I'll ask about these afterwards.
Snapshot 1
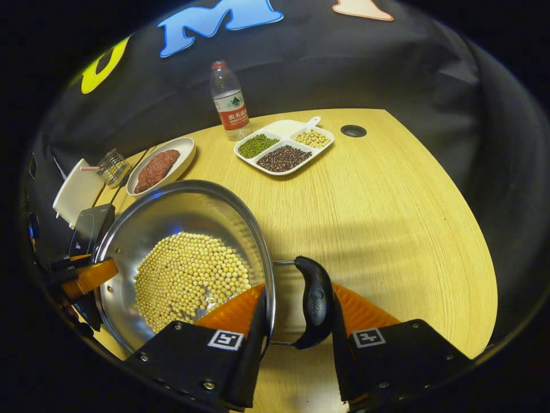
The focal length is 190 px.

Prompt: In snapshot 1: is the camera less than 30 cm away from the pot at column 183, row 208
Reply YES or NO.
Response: YES

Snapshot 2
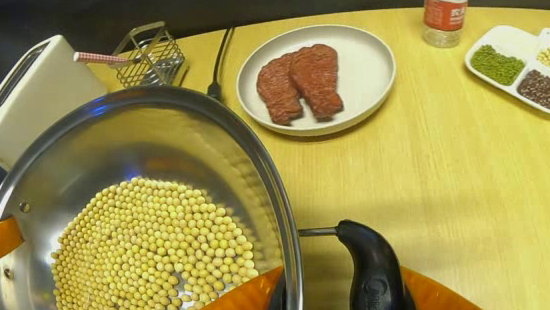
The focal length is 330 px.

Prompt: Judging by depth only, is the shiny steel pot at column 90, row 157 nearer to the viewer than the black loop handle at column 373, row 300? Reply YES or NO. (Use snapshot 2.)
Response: NO

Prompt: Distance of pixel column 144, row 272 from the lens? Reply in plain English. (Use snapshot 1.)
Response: I'd say 20.4 cm.

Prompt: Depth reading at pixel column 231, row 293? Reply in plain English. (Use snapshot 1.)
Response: I'd say 17.0 cm.

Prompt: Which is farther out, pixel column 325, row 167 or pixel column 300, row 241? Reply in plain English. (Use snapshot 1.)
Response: I'd go with pixel column 325, row 167.

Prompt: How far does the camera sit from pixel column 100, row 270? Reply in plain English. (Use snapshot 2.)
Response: I'd say 20.6 cm.

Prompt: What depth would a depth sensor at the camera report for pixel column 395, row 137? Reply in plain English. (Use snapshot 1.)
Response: It's about 28.7 cm away.

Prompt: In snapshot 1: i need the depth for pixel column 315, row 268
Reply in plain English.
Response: 12.4 cm, roughly.

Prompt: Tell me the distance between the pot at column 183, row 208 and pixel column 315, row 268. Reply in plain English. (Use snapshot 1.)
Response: It's about 18.4 cm.

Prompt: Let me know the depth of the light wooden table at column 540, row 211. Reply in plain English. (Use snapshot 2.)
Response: Approximately 22.5 cm.

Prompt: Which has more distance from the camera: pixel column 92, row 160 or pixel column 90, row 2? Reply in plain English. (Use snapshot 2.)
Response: I'd go with pixel column 90, row 2.

